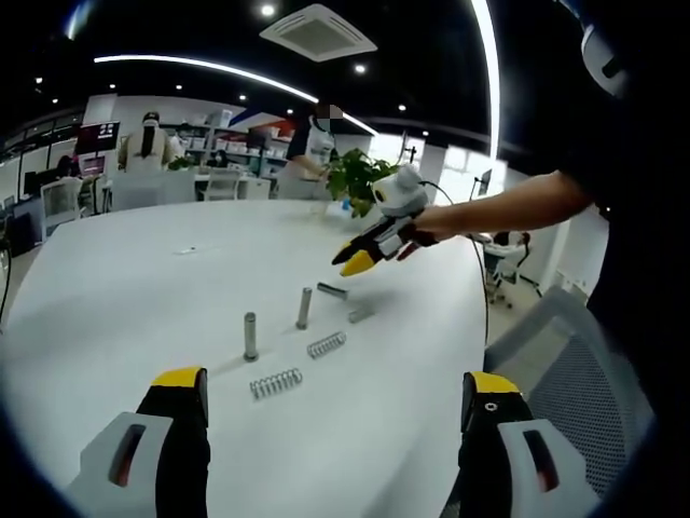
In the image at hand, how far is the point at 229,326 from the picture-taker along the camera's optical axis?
0.26 m

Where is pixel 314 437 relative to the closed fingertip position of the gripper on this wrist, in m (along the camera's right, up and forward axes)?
(-0.026, -0.083, 0.036)

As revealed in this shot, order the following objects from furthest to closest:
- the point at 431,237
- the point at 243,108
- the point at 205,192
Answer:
the point at 243,108, the point at 205,192, the point at 431,237

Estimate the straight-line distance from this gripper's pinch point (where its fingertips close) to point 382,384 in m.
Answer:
0.14

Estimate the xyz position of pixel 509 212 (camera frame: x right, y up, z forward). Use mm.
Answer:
(265, 88, 279)

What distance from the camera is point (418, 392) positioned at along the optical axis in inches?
8.58

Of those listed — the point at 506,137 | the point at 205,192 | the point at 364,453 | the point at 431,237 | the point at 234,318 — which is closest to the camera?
the point at 364,453

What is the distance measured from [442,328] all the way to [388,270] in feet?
0.78

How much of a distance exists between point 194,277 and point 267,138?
3947 mm

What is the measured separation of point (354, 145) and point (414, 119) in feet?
5.96

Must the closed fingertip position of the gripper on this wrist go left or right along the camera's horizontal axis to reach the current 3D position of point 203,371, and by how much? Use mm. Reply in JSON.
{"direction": "left", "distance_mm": 69}

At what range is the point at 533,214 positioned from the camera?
0.846 ft

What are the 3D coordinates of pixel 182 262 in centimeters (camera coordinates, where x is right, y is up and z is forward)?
(-31.1, 1.0, 37.1)

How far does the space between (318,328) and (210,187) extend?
9.640 feet

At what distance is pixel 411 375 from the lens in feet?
0.80

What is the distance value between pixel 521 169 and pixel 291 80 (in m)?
5.19

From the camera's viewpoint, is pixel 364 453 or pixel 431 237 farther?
pixel 431 237

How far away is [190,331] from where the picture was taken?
0.23 m

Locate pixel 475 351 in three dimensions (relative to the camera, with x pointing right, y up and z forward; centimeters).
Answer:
(21.5, -13.3, 30.1)

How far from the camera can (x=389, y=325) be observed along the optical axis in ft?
1.10

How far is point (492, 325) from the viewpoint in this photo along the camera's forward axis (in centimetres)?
205.0

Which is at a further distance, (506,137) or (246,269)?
(506,137)

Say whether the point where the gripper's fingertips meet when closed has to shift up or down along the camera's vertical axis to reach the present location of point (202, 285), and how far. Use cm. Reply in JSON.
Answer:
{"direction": "up", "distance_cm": 3.0}

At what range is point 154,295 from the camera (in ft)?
0.85

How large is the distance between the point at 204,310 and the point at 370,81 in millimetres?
4560

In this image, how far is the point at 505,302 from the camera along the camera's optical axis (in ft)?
8.84

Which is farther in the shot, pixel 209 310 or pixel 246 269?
pixel 246 269
